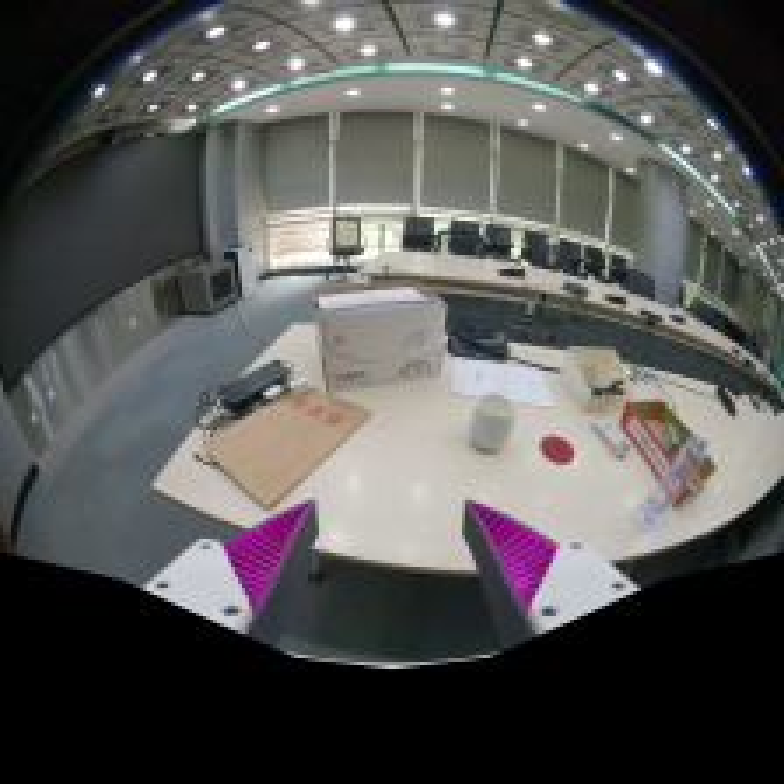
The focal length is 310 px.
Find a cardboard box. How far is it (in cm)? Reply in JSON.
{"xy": [379, 337], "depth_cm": 73.9}
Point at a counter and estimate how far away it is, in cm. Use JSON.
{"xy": [421, 474], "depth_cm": 58.3}
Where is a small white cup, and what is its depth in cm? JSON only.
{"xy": [491, 425], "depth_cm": 58.5}
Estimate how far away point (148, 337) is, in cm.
281.8
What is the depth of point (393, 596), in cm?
107.5
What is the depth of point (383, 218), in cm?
466.0
